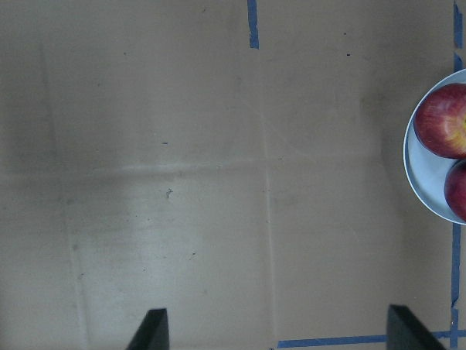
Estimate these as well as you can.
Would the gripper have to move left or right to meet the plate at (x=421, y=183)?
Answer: Right!
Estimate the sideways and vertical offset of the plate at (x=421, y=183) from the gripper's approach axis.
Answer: Move the gripper 0.194 m to the right and 0.036 m up.
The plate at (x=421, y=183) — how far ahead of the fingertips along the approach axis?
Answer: 0.271 m along the approach axis.
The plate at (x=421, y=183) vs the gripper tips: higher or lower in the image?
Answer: In the image, the plate at (x=421, y=183) appears higher than the gripper tips.
